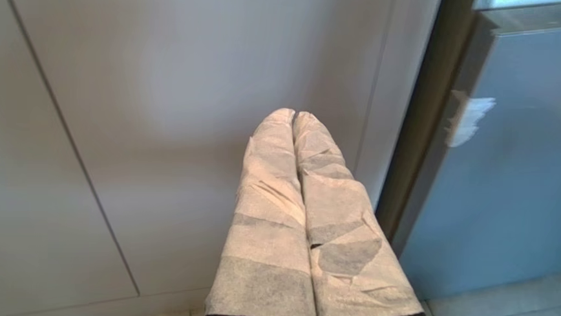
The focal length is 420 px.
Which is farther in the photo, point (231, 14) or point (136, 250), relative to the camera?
point (136, 250)

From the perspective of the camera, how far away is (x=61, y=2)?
45.2 cm

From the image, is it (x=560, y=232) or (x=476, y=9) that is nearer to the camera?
(x=476, y=9)

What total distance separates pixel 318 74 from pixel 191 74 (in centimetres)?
18.1

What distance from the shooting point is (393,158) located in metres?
0.826

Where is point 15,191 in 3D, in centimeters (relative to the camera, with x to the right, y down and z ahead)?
(-42.0, 5.4, 64.2)

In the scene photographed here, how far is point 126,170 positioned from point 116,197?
7.1 centimetres

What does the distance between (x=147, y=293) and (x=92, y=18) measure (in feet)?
2.256

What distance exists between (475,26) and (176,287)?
79.4 centimetres

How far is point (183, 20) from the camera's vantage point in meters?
0.503

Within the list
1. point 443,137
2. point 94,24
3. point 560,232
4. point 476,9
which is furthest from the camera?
point 560,232

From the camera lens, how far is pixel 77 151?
2.008ft

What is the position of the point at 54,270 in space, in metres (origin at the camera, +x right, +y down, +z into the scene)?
(-0.453, 0.224, 0.821)

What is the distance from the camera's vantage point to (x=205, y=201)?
0.764 m

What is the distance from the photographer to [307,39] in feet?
1.856

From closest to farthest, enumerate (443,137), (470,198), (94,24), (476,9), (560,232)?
(94,24) → (476,9) → (443,137) → (470,198) → (560,232)

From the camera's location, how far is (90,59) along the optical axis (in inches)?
20.07

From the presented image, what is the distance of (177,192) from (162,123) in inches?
6.43

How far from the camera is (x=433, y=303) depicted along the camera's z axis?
1.121m

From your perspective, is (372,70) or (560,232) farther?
(560,232)

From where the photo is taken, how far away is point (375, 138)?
747mm

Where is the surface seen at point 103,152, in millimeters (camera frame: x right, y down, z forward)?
(-270, -9, 625)

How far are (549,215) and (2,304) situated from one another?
116.6 cm
